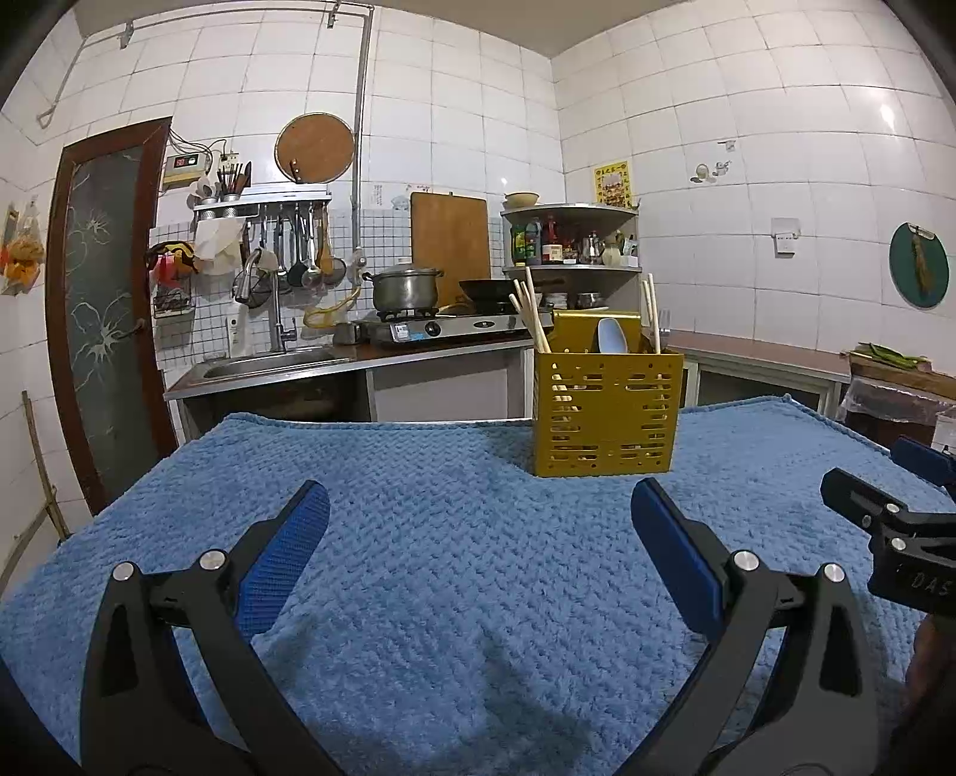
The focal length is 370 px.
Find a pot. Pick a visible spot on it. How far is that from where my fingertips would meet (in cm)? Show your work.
Where the fingertips would meet: pixel (477, 477), depth ≈ 13.1 cm
Pot: pixel (403, 286), depth ≈ 127.3 cm
Ahead = object depth - fingertip depth = 127.3 - 13.1 = 114.2 cm
Right of the fingertips ≈ -26.5 cm
Down from the fingertips ≈ -37.1 cm
Total distance = √(ahead² + right² + down²) = √(114.2² + (-26.5)² + (-37.1)²) = 123.0 cm
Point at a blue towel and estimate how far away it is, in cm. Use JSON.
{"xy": [479, 615], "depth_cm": 19.5}
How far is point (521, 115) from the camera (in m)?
1.857
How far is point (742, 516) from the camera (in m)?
0.256
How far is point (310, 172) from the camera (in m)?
1.295
